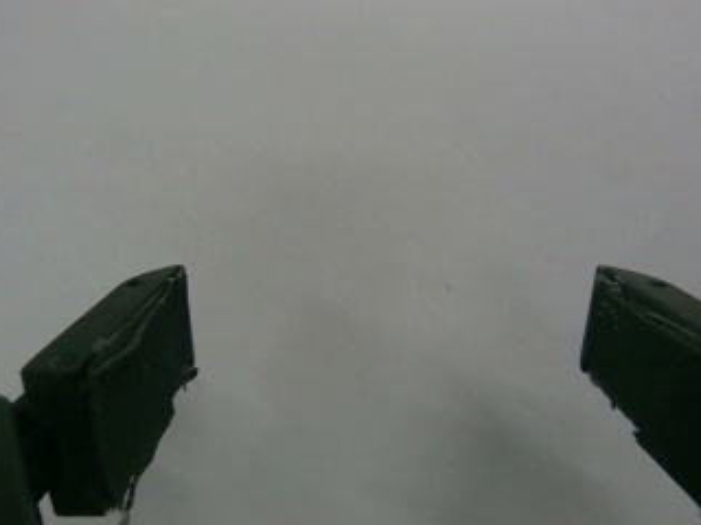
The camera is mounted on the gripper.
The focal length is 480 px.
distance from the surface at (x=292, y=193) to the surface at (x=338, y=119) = 4 cm
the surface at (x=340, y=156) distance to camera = 16 cm
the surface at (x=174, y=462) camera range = 11 cm
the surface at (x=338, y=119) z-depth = 17 cm
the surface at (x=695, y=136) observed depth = 18 cm
